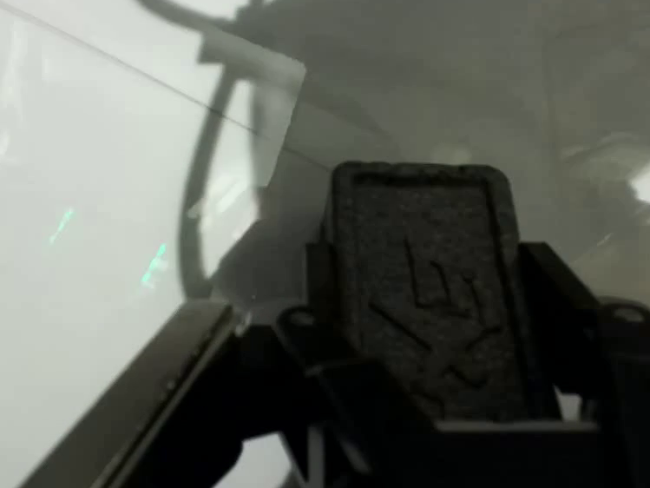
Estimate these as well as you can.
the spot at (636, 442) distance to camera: 8.6 cm.
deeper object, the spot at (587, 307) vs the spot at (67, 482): The spot at (587, 307).
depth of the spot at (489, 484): 8.3 cm.
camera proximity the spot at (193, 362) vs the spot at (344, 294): The spot at (193, 362).
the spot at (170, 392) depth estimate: 10.0 cm.
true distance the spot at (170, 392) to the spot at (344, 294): 5.9 cm.
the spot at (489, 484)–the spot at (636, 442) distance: 2.1 cm.
